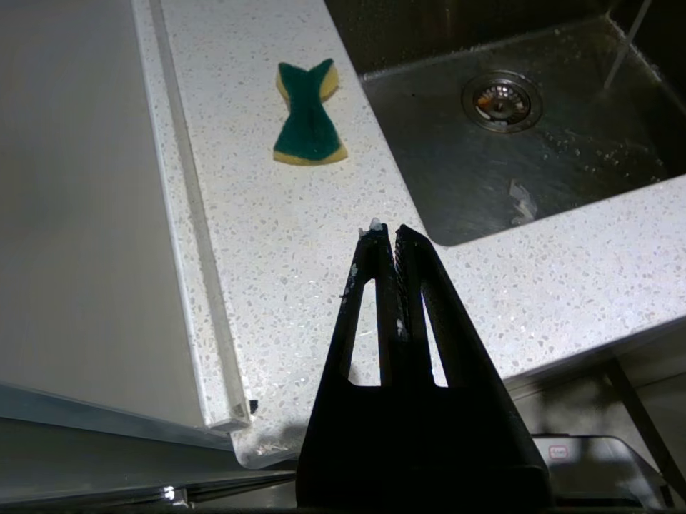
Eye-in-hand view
Locate a sponge with one point. x=310, y=113
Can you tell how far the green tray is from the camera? Green tray not visible.
Compare the depth of pixel x=578, y=283 and pixel x=580, y=55. Which is farther? Pixel x=580, y=55.
